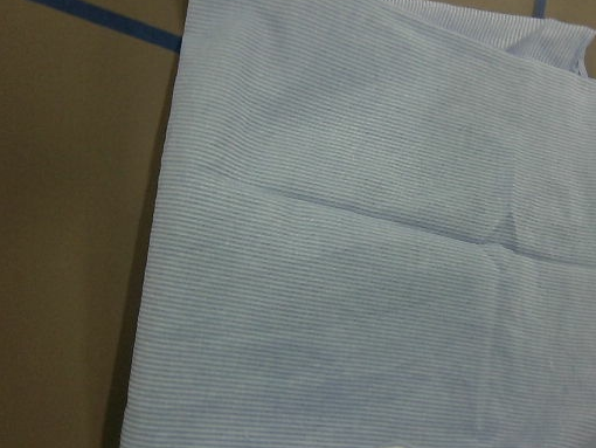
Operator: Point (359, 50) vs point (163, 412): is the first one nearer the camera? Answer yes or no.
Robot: no
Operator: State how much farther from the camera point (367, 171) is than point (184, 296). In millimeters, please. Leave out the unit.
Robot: 45
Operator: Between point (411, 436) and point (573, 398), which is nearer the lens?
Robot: point (411, 436)
